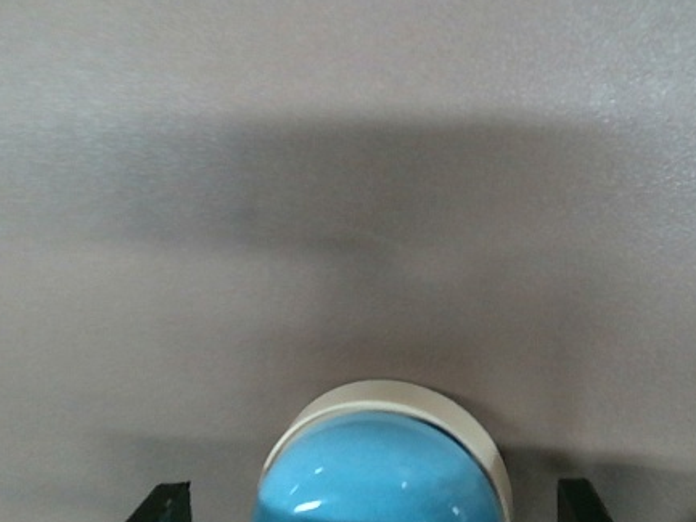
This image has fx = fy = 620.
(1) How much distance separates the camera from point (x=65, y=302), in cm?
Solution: About 17.7 cm.
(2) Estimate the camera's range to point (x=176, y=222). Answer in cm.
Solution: About 16.3 cm.
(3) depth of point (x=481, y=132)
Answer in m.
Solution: About 0.138 m.
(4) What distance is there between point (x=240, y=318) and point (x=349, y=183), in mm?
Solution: About 45 mm.
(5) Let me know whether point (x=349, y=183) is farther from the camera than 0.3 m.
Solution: No.
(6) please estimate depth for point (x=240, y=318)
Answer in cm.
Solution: About 16.3 cm.
